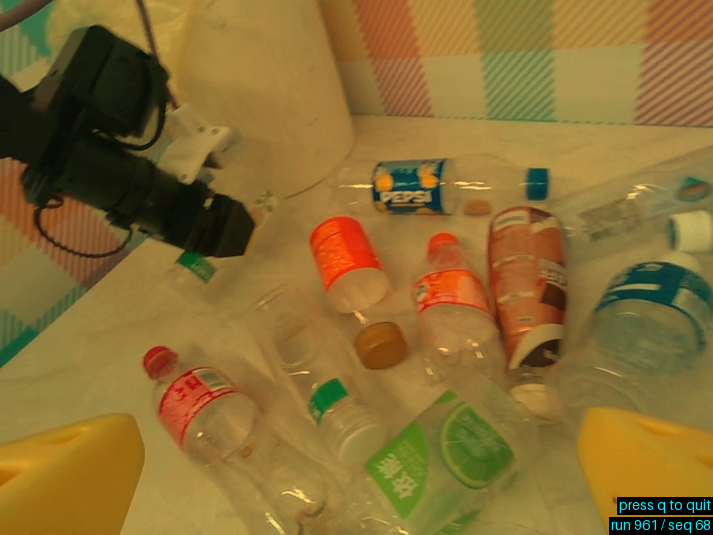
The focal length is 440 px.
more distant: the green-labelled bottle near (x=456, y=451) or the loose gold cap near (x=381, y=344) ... loose gold cap
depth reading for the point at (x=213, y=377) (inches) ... 14.0
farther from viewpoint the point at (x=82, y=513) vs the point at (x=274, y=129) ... point at (x=274, y=129)
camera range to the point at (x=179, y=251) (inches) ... 23.8
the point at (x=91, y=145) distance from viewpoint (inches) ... 12.6
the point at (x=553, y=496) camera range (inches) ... 10.4
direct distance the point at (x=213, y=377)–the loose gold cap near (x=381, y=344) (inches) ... 5.5
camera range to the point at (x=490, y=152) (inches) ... 20.6
